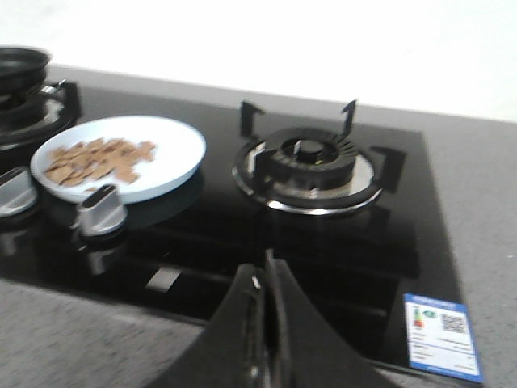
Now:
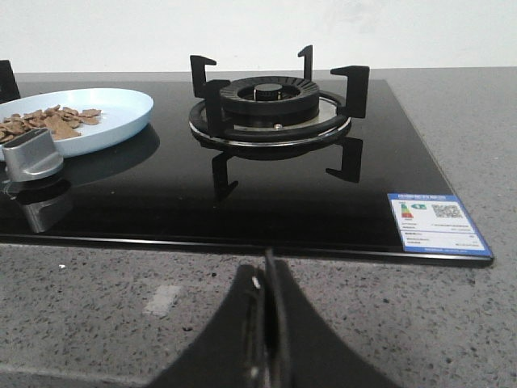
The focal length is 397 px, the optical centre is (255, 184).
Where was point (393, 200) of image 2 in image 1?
[408, 303]
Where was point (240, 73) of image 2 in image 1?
[282, 100]
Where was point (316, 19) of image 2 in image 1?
[363, 58]
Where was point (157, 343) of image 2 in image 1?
out of view
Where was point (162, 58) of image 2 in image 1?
[210, 75]
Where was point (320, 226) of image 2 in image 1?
[340, 323]
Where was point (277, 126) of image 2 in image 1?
[314, 191]
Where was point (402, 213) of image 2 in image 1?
[414, 321]
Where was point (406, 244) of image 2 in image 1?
[412, 358]
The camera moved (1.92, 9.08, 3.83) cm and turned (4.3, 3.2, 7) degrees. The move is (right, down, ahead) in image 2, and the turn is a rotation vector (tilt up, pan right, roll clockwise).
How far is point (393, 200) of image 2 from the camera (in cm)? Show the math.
Same point in image 1: (408, 303)
Lens distortion: small
Without the rotation = (408, 303) rotated by (-4.3, -3.2, -7) degrees = (401, 315)
Disparity in y = 315 - 200 = 115 px
Pixels from centre = 315 - 184 = 131 px
Depth = (focal length * move down - pixels from centre * move ahead) / disparity = (397 * 9.08 - 131 * 3.83) / 115 = (3604.76 - 501.73) / 115 = 3103.03 / 115 = 27.0 cm
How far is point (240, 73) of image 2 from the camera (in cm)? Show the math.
Same point in image 1: (282, 100)
Lens distortion: small
Without the rotation = (282, 100) rotated by (-4.3, -3.2, -7) degrees = (251, 129)
Disparity in y = 129 - 73 = 56 px
Pixels from centre = 129 - 184 = -55 px
Depth = (focal length * move down - pixels from centre * move ahead) / disparity = (397 * 9.08 - (-55) * 3.83) / 56 = (3604.76 - (-210.65)) / 56 = 3815.41 / 56 = 68.1 cm
